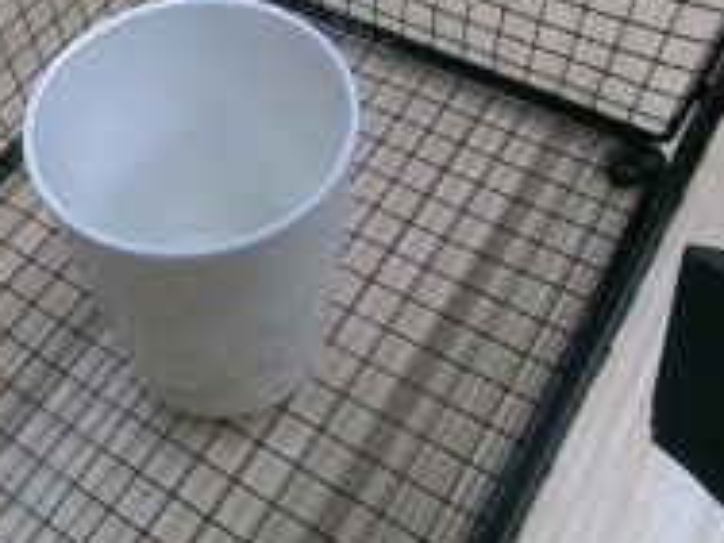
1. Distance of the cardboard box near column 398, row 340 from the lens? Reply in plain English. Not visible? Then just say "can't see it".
can't see it
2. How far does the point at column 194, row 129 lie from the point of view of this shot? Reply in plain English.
The camera depth at the point at column 194, row 129 is 22.9 cm.
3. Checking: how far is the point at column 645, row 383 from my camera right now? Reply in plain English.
Looking through the camera, the point at column 645, row 383 is about 27.3 cm away.
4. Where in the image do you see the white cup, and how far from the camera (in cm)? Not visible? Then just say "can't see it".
column 194, row 198, 25.3 cm
